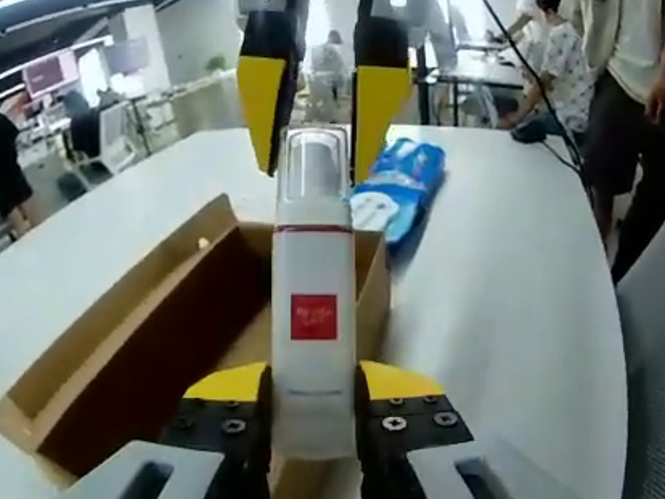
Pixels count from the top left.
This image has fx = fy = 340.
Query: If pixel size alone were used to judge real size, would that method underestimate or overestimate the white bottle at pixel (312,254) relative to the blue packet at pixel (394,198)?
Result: overestimate
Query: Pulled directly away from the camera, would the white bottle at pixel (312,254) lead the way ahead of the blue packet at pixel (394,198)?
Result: no
